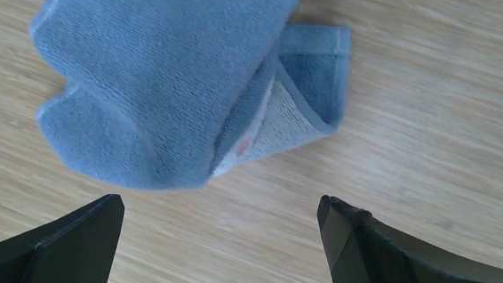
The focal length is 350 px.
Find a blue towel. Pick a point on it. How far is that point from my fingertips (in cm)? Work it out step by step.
Where the fingertips would meet: pixel (218, 202), depth ~ 14.9 cm
Blue towel: pixel (209, 51), depth ~ 16.2 cm
Forward = object depth - fingertip depth = 16.2 - 14.9 = 1.3 cm
Right of the fingertips ~ -0.5 cm
Down from the fingertips ~ -6.9 cm
Total distance = sqrt(forward**2 + right**2 + down**2) = sqrt(1.3**2 + (-0.5)**2 + (-6.9)**2) = 7.0 cm
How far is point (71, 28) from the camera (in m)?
0.167
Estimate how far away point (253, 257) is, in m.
0.248
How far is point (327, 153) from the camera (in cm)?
21.1
